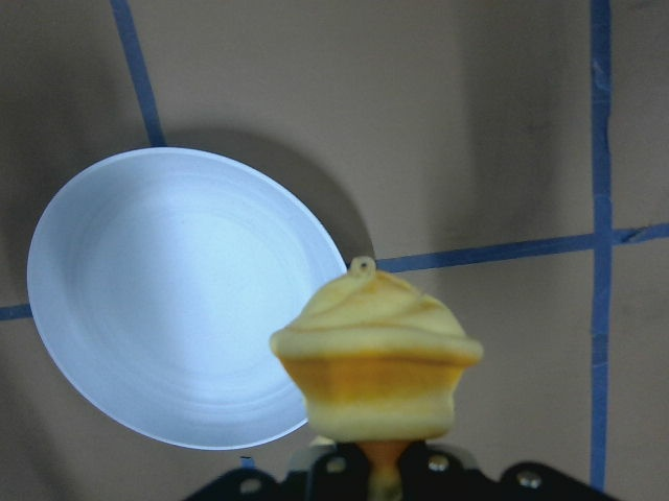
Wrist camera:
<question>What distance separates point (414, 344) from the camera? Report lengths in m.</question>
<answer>Roughly 0.118 m.</answer>
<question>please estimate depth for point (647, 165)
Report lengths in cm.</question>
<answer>Roughly 26.2 cm.</answer>
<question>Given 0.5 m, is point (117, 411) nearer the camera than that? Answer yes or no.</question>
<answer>yes</answer>
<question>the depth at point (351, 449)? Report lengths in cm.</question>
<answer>I'd say 12.3 cm.</answer>
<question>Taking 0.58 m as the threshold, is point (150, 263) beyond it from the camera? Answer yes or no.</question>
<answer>no</answer>
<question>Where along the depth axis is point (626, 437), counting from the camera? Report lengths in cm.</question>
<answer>I'd say 32.3 cm.</answer>
